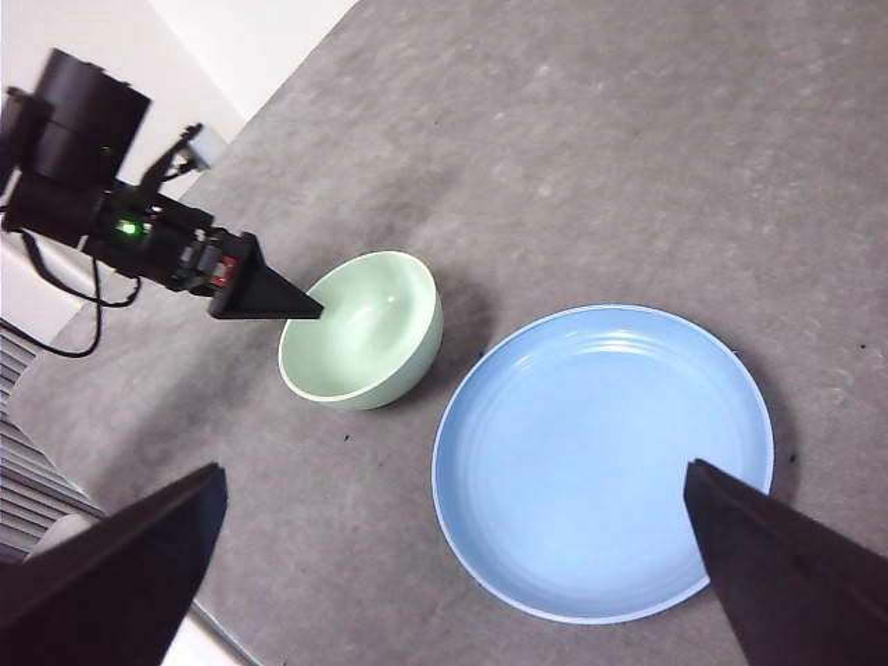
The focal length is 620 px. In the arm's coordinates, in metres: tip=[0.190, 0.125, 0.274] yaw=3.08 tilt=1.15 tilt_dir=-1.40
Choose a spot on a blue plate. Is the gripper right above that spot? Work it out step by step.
Blue plate: at (572, 430)
Where the gripper would land: below the picture
Gap right in the picture: about -0.034 m
Gap up in the picture: about 0.157 m
Picture right, in the arm's axes = (cos(yaw), sin(yaw)) = (cos(3.08), sin(3.08)) = (-0.998, 0.062)
Picture up, in the arm's axes = (-sin(yaw), cos(yaw)) = (-0.062, -0.998)
Move = gap right * picture right + gap up * picture up = -0.034 * (-0.998, 0.062) + 0.157 * (-0.062, -0.998) = (0.024, -0.159) m
Target = tip + move = (0.190, 0.125) + (0.024, -0.159) = (0.214, -0.034) m
Distance to move = sqrt(0.024^2 + (-0.159)^2) = 0.161 m
Lined up (within 0.02 m)? 0.161 >= 0.02, so no
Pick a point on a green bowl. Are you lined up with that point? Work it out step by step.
Green bowl: at (358, 357)
Where the gripper would land: below the picture
Gap right in the picture: about -0.195 m
Gap up in the picture: about 0.257 m
Picture right, in the arm's axes = (cos(yaw), sin(yaw)) = (cos(3.08), sin(3.08)) = (-0.998, 0.062)
Picture up, in the arm's axes = (-sin(yaw), cos(yaw)) = (-0.062, -0.998)
Move = gap right * picture right + gap up * picture up = -0.195 * (-0.998, 0.062) + 0.257 * (-0.062, -0.998) = (0.179, -0.269) m
Target = tip + move = (0.190, 0.125) + (0.179, -0.269) = (0.369, -0.144) m
Distance to move = sqrt(0.179^2 + (-0.269)^2) = 0.323 m
Lined up (within 0.02 m)? 0.323 >= 0.02, so no
